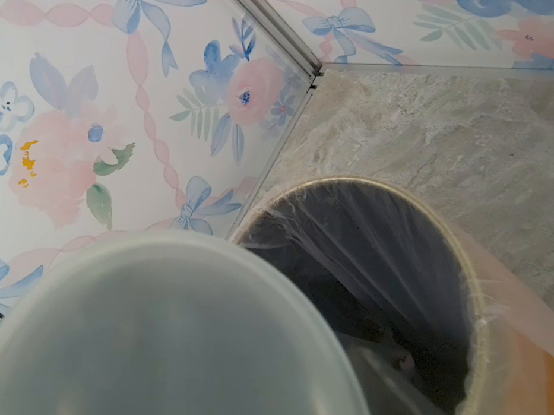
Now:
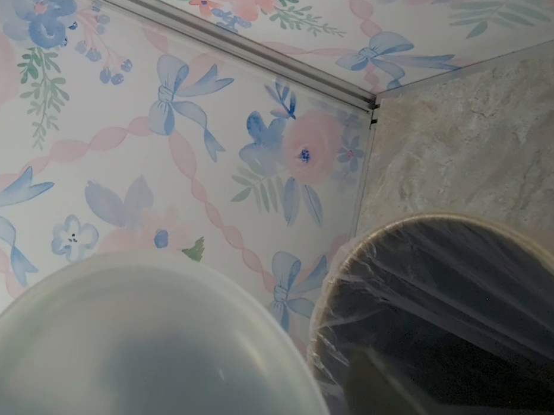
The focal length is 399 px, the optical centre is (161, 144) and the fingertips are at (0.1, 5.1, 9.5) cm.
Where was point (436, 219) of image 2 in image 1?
[369, 184]
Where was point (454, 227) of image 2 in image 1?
[380, 194]
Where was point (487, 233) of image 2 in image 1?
[406, 206]
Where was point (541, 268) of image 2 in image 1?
[440, 242]
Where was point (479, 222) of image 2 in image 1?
[405, 196]
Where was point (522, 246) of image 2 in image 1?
[433, 223]
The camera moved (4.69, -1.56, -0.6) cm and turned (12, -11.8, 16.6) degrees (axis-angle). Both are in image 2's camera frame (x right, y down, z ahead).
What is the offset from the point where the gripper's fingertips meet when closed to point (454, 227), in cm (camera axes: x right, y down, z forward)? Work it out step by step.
Match in image 1: (380, 194)
Lens distortion: small
Corrected for the turn = (380, 194) rotated by (-12, 11.8, -16.6) degrees = (533, 204)
Shift in x = 533 − 454 = 79 px
Pixels from centre = 533 − 161 = 372 px
Depth = (focal length × move right − pixels from centre × move ahead) ÷ shift = (399 × 4.69 − 372 × (-0.6)) ÷ 79 = (1871.31 − (-223.2)) ÷ 79 = 2094.51 ÷ 79 = 26.5 cm
Right of the camera ≈ 19.5 cm
Down from the camera ≈ 5.1 cm
Offset = (right, down, depth) − fingertips = (19.5, 5.1, 26.5) − (0.1, 5.1, 9.5) = (19.4, 0.0, 17.0) cm
Between the fingers? no
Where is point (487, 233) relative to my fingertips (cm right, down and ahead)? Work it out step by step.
Match in image 1: (406, 206)
Lens distortion: small
Corrected for the turn = (406, 206) rotated by (-12, 11.8, -16.6) degrees = (574, 209)
Shift in x = 574 − 487 = 87 px
Pixels from centre = 574 − 161 = 413 px
Depth = (focal length × move right − pixels from centre × move ahead) ÷ shift = (399 × 4.69 − 413 × (-0.6)) ÷ 87 = (1871.31 − (-247.8)) ÷ 87 = 2119.11 ÷ 87 = 24.4 cm
Right of the camera ≈ 20.0 cm
Down from the camera ≈ 5.1 cm
Offset = (right, down, depth) − fingertips = (20.0, 5.1, 24.4) − (0.1, 5.1, 9.5) = (19.9, 0.0, 14.9) cm
Between the fingers? no
